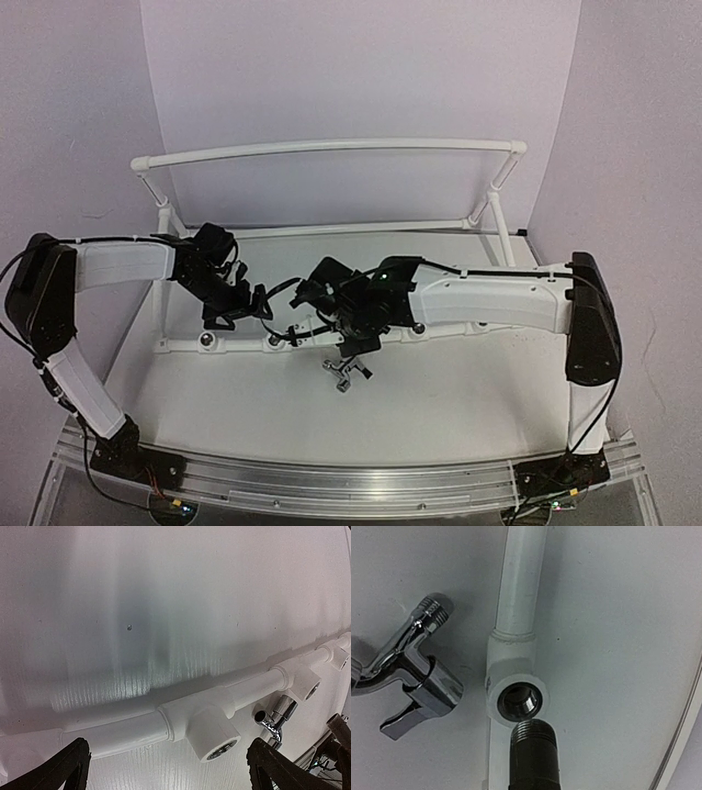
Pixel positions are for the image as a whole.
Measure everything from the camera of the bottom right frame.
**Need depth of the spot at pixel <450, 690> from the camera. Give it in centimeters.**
About 18.1 cm

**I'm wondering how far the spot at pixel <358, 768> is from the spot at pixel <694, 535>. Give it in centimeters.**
About 44.9 cm

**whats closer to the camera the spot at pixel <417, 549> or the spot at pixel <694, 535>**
The spot at pixel <417, 549>

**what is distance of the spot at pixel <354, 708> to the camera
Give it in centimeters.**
About 17.4 cm

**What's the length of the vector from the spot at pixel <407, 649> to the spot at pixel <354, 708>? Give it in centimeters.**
About 6.1 cm

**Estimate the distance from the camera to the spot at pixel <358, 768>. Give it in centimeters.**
About 18.8 cm

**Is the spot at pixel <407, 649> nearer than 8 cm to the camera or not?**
No

